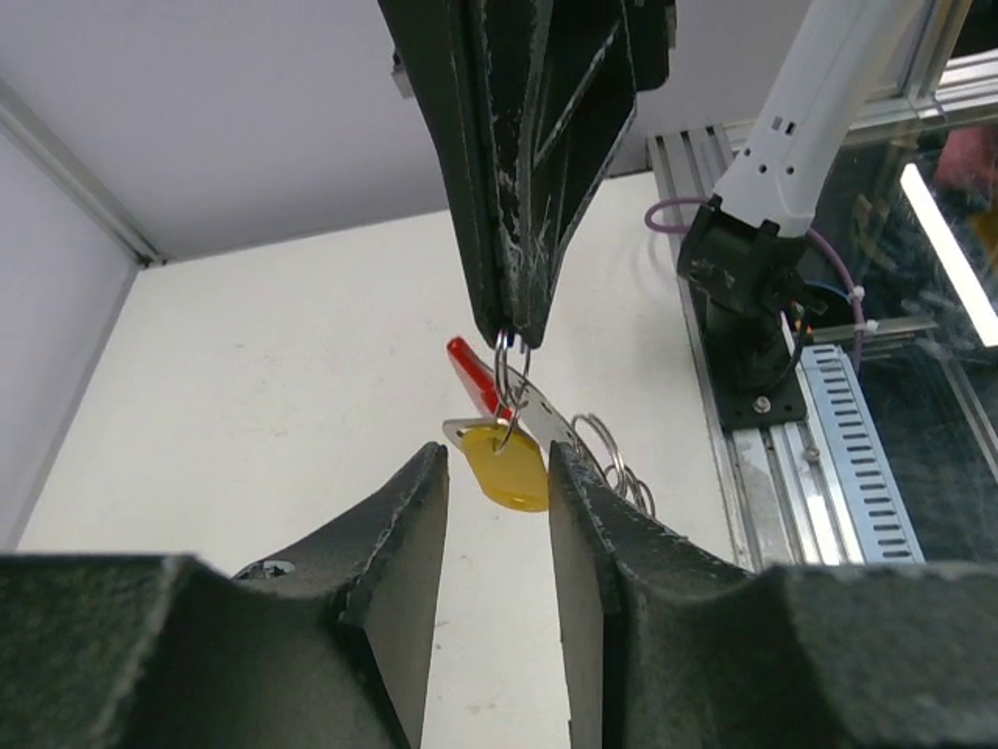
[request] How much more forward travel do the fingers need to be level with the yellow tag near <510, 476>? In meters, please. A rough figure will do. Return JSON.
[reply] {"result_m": 0.01}
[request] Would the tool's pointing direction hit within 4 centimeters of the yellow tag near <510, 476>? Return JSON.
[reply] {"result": true}
